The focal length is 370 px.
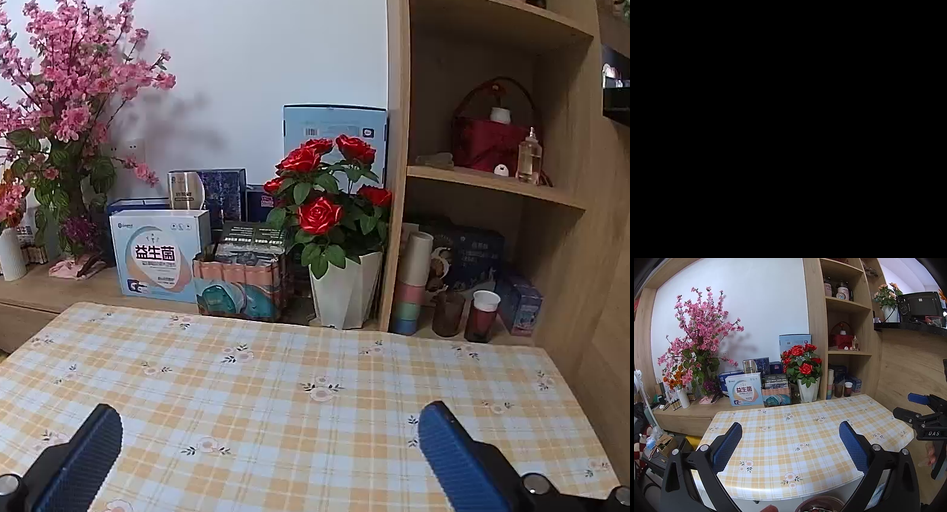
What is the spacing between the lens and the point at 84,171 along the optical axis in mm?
1067

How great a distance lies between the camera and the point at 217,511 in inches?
14.18

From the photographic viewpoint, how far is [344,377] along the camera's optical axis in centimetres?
63.7

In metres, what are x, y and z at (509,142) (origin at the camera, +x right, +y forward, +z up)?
(0.472, 0.782, 0.285)

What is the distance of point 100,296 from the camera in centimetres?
95.6

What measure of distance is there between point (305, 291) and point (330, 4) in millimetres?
844

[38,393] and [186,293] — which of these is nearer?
[38,393]

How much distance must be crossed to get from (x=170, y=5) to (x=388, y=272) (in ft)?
3.47

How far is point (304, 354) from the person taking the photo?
0.70 meters

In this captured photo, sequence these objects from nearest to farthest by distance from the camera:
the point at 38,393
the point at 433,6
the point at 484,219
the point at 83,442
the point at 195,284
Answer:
the point at 83,442
the point at 38,393
the point at 433,6
the point at 195,284
the point at 484,219

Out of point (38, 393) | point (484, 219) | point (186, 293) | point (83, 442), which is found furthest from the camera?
point (484, 219)

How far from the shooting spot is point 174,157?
3.659 ft

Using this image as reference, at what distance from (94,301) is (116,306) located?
0.16m

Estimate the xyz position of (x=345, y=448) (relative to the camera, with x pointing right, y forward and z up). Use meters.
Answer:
(0.049, 0.480, -0.271)

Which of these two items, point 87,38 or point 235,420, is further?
point 87,38

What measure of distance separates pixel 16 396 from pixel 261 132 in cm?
92.9

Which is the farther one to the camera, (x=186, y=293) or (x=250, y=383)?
(x=186, y=293)

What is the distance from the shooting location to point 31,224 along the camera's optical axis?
113.7 cm

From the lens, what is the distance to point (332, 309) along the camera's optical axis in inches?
32.32

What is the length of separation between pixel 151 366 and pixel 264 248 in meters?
0.41

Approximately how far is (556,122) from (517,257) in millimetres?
414

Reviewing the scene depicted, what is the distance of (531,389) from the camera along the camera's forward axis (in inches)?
23.93

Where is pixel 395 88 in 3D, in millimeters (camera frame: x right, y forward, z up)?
(174, 712, 352)
